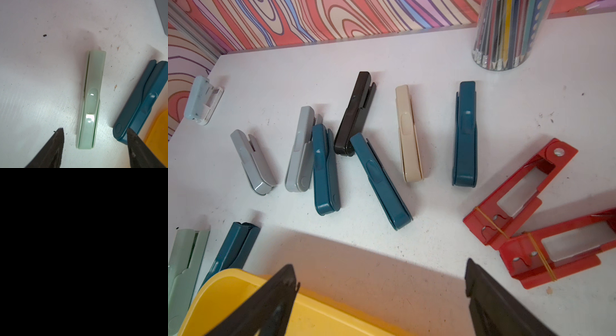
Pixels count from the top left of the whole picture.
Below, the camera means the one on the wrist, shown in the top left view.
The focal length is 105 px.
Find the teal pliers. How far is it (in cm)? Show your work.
Position in the image: (143, 100)
Endpoints: (119, 141), (164, 61)
Apparent span = sqrt((164 - 119)**2 + (141 - 61)**2) = 92 px
True span ~ 13.8 cm
Distance from the camera = focal length * true span / apparent span = 105 * 13.8 / 92 = 15.8 cm
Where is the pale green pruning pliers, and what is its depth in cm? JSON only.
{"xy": [91, 100], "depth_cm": 15.3}
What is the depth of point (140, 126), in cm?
16.6
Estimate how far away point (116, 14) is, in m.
0.170
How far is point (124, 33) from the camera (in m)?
0.176
